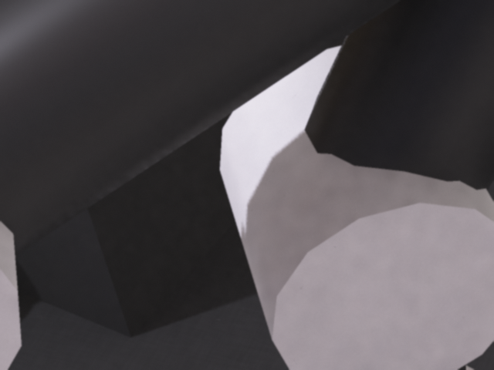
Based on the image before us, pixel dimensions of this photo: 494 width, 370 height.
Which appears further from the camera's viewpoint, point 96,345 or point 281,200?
point 96,345

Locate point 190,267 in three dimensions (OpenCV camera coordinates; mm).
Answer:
(-36, 53, 767)

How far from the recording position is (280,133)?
1.578 feet

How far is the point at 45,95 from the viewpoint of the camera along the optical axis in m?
0.352

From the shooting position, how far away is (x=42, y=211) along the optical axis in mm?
371

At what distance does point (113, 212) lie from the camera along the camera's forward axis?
0.686m

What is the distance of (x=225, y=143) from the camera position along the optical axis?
519 mm

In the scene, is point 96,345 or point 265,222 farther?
point 96,345

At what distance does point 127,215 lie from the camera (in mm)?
697

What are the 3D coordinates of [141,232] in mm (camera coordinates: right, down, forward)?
(-63, 28, 713)

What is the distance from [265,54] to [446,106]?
0.089 m

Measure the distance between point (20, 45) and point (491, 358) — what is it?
0.404m

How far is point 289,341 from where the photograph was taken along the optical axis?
45.6cm

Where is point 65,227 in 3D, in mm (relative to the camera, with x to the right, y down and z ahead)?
(-104, 24, 692)

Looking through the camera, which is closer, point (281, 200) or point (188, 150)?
point (281, 200)

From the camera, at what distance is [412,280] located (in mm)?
449

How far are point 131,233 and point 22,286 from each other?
109 mm

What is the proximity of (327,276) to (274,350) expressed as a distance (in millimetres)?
273

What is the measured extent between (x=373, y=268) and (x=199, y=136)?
0.312 meters

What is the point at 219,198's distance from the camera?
2.544 ft

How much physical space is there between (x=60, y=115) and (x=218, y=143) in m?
0.407
